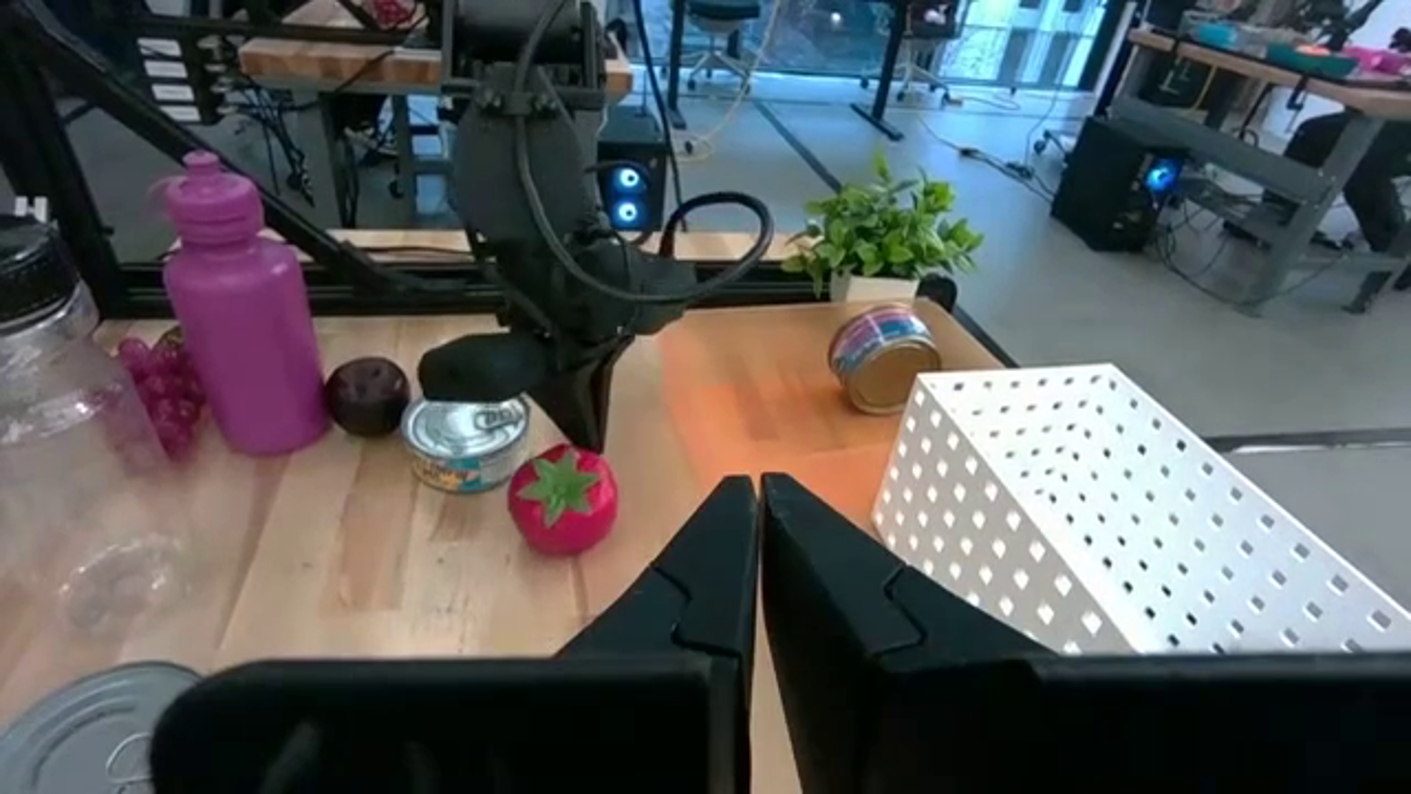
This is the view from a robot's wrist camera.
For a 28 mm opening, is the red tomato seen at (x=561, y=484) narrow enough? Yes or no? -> no
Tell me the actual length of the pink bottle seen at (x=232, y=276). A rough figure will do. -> ~196 mm
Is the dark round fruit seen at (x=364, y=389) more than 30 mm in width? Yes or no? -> yes
